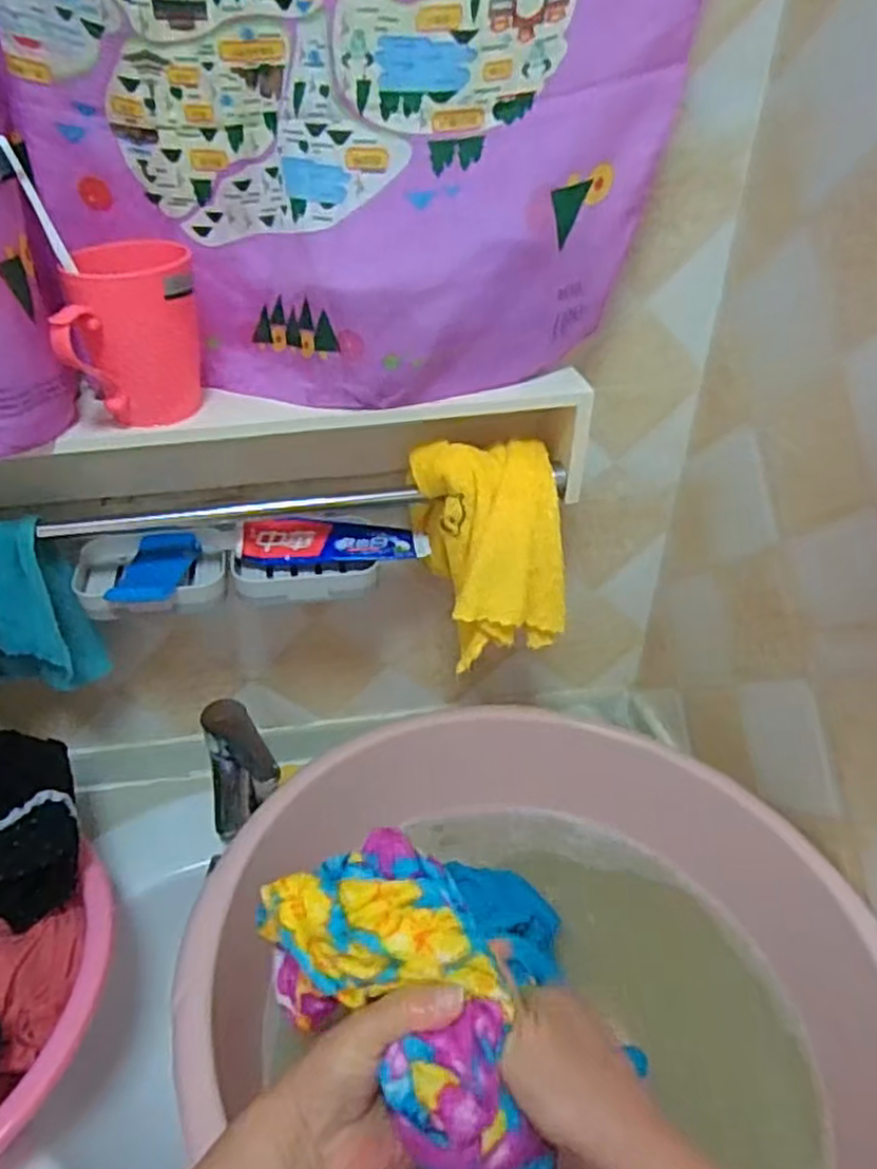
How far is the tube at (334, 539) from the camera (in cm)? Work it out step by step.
Endpoints: (239, 544), (429, 544)
True span ≈ 16.7 cm
Span in the image = 429 - 239 = 190 px
Focal length ≈ 760 px
Distance from the camera = focal length * true span / span in the image = 760 * 16.7 / 190 = 66.8 cm
